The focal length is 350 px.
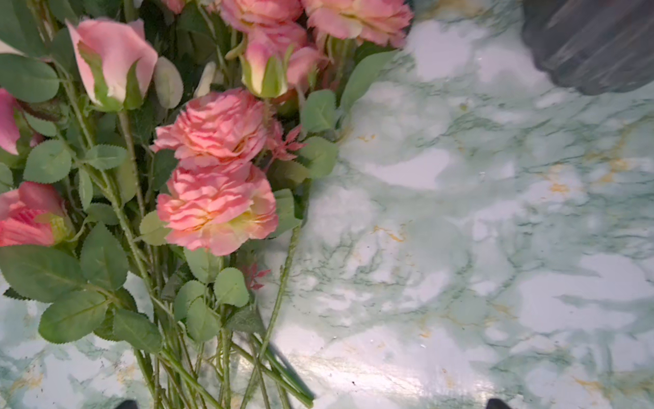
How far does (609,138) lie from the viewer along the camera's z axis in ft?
0.877

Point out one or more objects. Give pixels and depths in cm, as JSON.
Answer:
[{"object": "grey-and-pink vase", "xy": [648, 2], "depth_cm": 17.8}]

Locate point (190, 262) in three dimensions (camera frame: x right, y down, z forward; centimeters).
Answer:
(-10.6, 4.2, 26.0)

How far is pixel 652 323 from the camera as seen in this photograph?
269 mm

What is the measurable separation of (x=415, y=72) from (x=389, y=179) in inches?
3.16

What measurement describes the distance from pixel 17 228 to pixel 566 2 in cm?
39.3

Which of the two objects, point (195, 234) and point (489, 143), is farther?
point (489, 143)

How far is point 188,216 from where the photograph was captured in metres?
0.206

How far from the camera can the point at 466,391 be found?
0.293 m

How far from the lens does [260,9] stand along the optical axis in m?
0.245

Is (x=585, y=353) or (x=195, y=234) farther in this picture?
(x=585, y=353)

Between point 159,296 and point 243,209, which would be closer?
point 243,209

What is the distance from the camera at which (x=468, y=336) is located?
29.0cm

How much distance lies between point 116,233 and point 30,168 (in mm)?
79

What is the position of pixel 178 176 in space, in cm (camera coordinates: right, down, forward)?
(-9.3, -1.6, 21.3)

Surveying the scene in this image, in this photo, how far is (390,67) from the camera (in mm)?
289

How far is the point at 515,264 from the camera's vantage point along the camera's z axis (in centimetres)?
28.2

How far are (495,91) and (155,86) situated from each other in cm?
25.7
